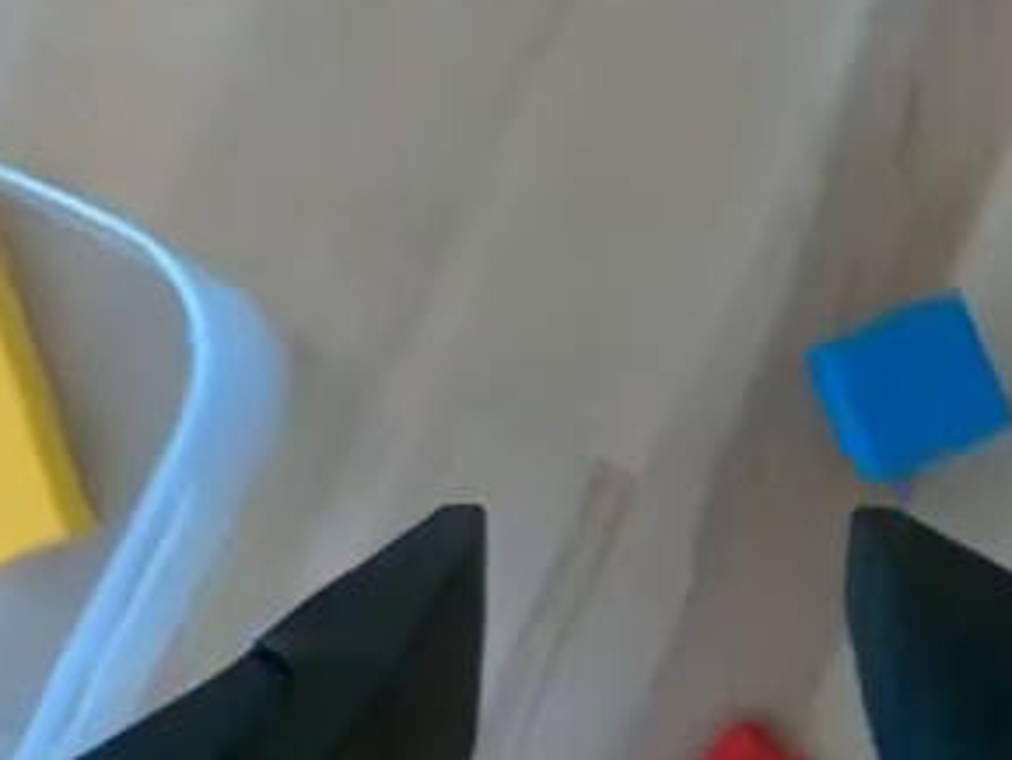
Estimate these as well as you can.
> Suppose the blue block at 912,394 and a cup placed at the exact middle of the image trade positions. Which way does the cup travel, right or left?
right
> Pushing the blue block at 912,394 from its left side in the image, would it travel toward the edge or the middle of the photo?
the edge
